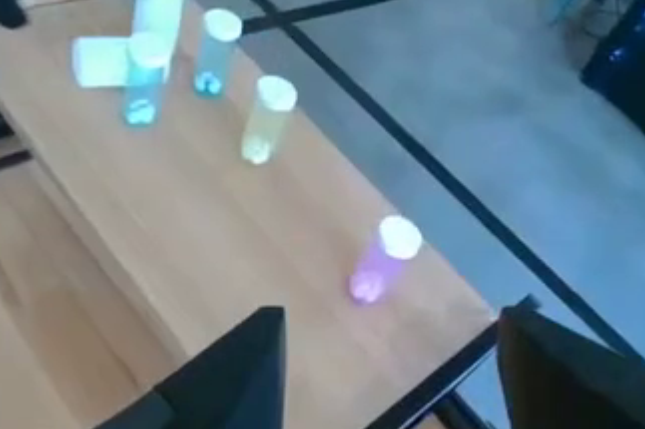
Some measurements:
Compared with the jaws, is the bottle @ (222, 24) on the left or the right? That's left.
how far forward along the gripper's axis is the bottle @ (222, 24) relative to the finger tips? 0.37 metres from the fingertips.
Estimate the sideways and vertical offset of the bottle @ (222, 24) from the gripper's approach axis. It's 0.08 metres left and 0.03 metres up in the gripper's frame.
